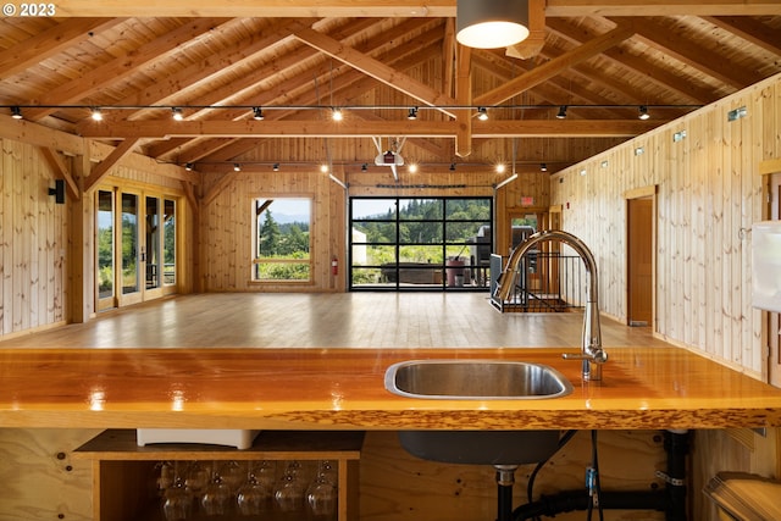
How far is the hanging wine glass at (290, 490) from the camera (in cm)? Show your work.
Opposite edges: (288, 463), (288, 512)
True size ~ 16.1 cm
Apparent size = 512 - 463 = 49 px
Focal length ~ 550 px
Depth = focal length * true size / apparent size = 550 * 16.1 / 49 = 180.7 cm
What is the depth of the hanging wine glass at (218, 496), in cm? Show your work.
Opposite edges: (216, 473), (216, 515)
True size ~ 14.2 cm
Apparent size = 515 - 473 = 42 px
Depth = focal length * true size / apparent size = 550 * 14.2 / 42 = 186.0 cm
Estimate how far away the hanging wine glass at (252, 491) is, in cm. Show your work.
Opposite edges: (252, 472), (252, 515)
True size ~ 14.4 cm
Apparent size = 515 - 472 = 43 px
Depth = focal length * true size / apparent size = 550 * 14.4 / 43 = 184.2 cm
